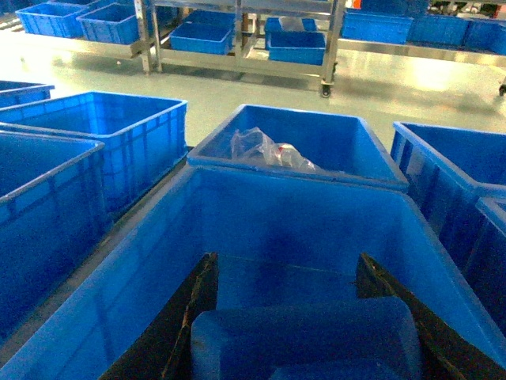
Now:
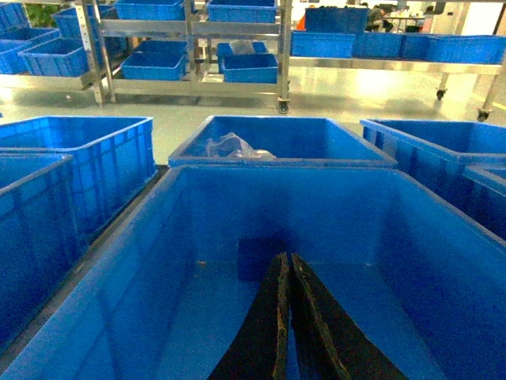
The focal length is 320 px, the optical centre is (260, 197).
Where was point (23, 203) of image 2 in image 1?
[57, 188]
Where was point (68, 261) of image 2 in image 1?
[94, 237]
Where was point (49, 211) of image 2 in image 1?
[79, 194]
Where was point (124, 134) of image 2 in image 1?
[157, 120]
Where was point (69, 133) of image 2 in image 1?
[111, 109]
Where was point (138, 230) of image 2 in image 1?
[141, 236]
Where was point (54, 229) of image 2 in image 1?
[83, 210]
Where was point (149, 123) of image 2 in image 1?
[184, 106]
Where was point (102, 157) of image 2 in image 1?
[133, 142]
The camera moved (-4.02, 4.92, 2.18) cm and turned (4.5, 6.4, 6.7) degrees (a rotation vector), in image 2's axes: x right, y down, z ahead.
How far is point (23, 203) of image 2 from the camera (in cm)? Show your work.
In image 1: (57, 188)
Lens distortion: small
With the camera's turn undone = (57, 188) rotated by (-4.5, -6.4, -6.7) degrees = (4, 241)
Parallax in y = 241 − 203 = 38 px
Pixels from centre = 241 − 197 = 44 px
Depth = (focal length × move down − pixels from centre × move ahead) ÷ parallax = (320 × 4.92 − 44 × 2.18) ÷ 38 = (1574.4 − 95.92) ÷ 38 = 1478.48 ÷ 38 = 38.9 cm
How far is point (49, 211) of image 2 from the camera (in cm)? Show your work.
In image 1: (79, 194)
Lens distortion: small
With the camera's turn undone = (79, 194) rotated by (-4.5, -6.4, -6.7) degrees = (30, 245)
Parallax in y = 245 − 211 = 34 px
Pixels from centre = 245 − 197 = 48 px
Depth = (focal length × move down − pixels from centre × move ahead) ÷ parallax = (320 × 4.92 − 48 × 2.18) ÷ 34 = (1574.4 − 104.64) ÷ 34 = 1469.76 ÷ 34 = 43.2 cm
